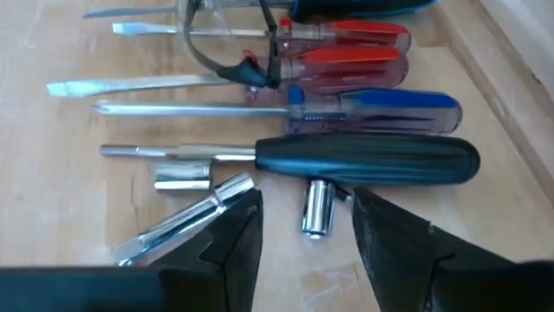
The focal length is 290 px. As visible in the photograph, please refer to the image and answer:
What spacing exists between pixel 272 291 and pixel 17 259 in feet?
0.378

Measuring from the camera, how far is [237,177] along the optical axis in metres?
0.144

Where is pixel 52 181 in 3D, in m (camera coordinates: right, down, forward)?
(-0.113, 0.013, 0.145)

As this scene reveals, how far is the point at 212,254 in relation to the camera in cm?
6.1

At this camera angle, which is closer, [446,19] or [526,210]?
[526,210]

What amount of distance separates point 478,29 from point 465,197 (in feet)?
0.530

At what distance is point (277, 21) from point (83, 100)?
0.442 feet

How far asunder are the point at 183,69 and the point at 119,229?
0.103 meters

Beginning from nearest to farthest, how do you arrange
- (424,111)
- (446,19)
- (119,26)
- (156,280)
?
(156,280) → (424,111) → (119,26) → (446,19)

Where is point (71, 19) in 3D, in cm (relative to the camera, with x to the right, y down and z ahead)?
(-13.6, -9.0, 19.0)

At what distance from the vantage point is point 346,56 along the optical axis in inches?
6.77

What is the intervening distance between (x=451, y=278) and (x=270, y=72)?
0.124m

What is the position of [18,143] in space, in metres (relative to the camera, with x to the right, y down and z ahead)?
(-0.135, -0.006, 0.151)

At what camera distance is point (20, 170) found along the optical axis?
14.5cm

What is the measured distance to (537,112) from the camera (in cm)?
21.0

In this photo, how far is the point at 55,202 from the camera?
5.55 inches

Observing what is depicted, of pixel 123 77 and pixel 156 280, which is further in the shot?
pixel 123 77

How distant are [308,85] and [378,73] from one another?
4.8cm

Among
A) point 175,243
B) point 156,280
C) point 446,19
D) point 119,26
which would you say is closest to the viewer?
point 156,280

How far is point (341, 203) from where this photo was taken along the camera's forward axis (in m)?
0.160

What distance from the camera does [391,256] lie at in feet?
0.254

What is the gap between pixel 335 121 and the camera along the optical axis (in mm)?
158

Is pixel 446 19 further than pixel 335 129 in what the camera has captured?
Yes
